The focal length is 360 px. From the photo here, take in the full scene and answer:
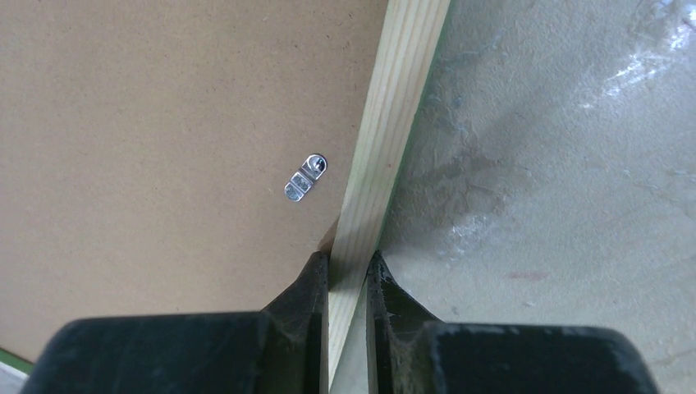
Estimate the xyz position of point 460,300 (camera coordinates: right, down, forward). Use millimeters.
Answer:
(47, 44, 159)

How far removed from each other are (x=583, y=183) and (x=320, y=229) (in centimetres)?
10.3

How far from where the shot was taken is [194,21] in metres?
0.129

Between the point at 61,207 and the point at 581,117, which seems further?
the point at 61,207

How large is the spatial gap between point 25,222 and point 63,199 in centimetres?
5.1

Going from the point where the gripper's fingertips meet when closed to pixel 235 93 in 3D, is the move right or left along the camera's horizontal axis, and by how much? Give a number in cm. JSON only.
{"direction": "left", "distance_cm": 4.5}

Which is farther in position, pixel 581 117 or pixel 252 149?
pixel 252 149

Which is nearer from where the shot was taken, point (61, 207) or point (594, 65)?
point (594, 65)

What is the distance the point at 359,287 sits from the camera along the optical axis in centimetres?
14.9

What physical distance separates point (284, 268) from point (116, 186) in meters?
0.098

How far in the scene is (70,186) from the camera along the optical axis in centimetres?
19.4

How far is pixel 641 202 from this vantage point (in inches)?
4.60

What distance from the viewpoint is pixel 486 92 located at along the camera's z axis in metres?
0.113

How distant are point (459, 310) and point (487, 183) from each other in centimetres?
6.5

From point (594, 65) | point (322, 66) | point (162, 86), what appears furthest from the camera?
point (162, 86)

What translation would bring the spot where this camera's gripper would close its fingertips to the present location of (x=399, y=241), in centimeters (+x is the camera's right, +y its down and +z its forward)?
(2.1, -0.9, 0.3)

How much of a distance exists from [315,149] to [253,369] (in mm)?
110

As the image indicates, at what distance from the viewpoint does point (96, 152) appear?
0.176 metres

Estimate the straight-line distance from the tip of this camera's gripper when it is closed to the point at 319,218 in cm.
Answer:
2.5

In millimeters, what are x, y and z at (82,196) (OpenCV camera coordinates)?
(-151, -3, 195)

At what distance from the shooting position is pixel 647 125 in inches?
4.16

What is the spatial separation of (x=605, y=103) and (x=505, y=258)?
65mm

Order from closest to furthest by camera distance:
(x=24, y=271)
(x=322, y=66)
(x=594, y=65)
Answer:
1. (x=594, y=65)
2. (x=322, y=66)
3. (x=24, y=271)

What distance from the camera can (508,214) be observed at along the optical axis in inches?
5.19

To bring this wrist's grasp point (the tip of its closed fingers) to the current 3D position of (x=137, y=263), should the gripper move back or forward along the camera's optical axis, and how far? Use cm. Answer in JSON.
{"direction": "forward", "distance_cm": 6.4}

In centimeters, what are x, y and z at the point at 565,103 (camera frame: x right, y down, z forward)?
(6.5, -3.0, 10.9)

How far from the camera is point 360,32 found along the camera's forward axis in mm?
115
